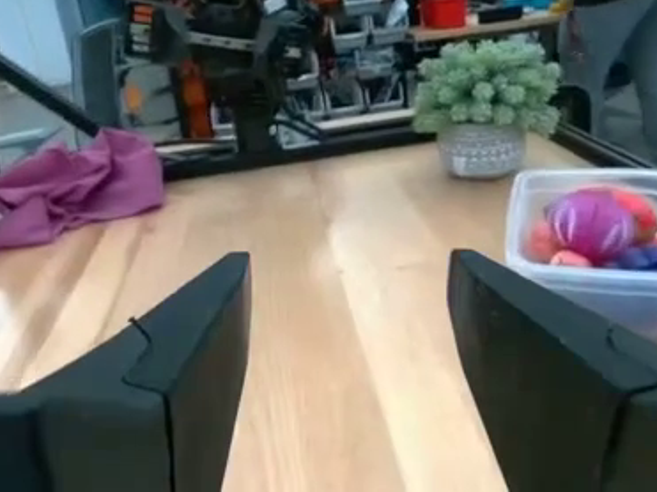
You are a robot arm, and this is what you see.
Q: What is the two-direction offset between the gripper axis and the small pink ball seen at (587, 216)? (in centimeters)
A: 19cm right, 11cm down
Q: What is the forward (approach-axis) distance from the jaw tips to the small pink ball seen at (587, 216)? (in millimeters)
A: 264mm
